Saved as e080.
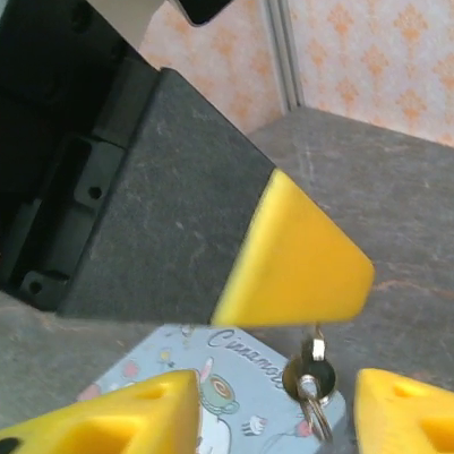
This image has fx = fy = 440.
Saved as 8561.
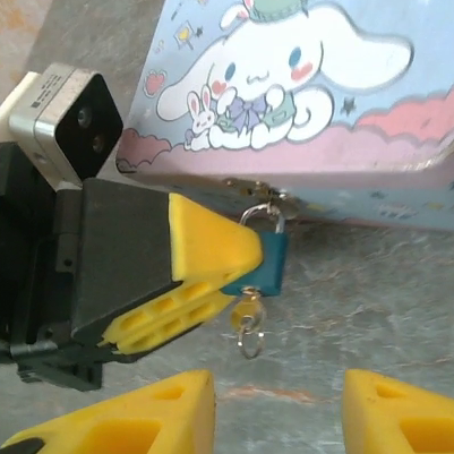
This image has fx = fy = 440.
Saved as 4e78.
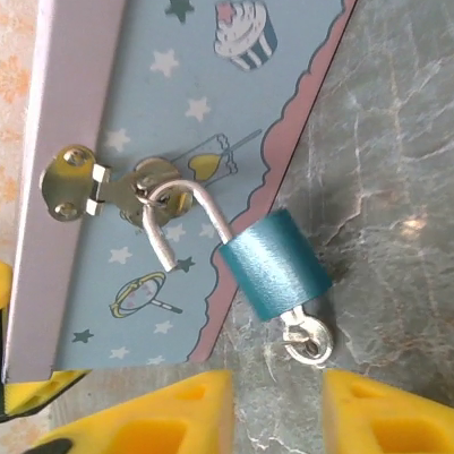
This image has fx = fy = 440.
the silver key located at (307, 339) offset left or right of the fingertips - 0.8 cm to the right
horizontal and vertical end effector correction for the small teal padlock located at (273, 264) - 0.1 cm to the left; 1.7 cm up
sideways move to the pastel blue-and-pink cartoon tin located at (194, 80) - 2.2 cm to the left
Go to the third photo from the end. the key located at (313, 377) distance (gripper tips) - 2.1 cm
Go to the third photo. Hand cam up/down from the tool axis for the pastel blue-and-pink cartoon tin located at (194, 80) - up
